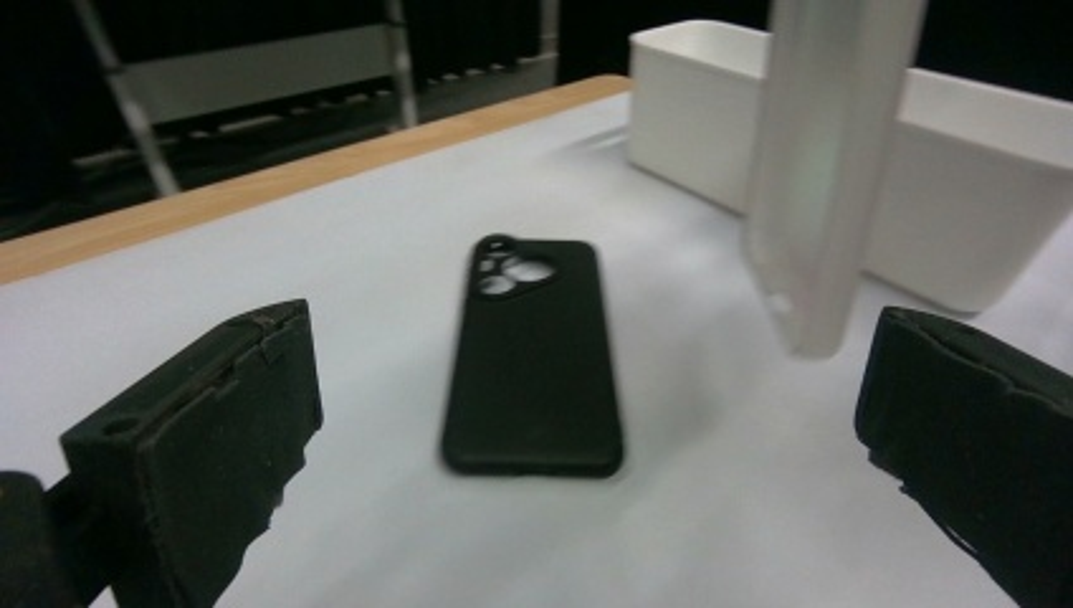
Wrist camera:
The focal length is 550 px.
> how far away is the black phone case from the camera in this shot
In metres, please. Roughly is fine. Answer in JSON.
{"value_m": 0.26}
> open gripper how much for the black phone case in metres? Roughly is fine. Answer in JSON.
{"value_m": 0.07}
